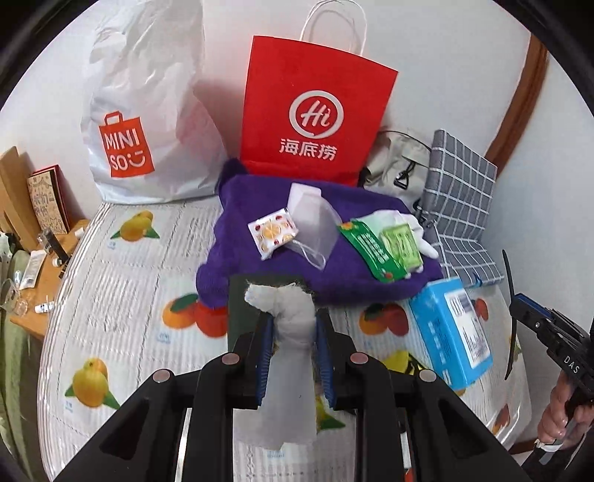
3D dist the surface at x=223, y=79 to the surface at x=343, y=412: 21.7in
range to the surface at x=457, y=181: 14.0in
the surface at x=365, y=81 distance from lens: 10.1in
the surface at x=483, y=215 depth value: 16.6in
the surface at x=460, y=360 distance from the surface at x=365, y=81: 16.3in
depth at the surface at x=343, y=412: 8.1in
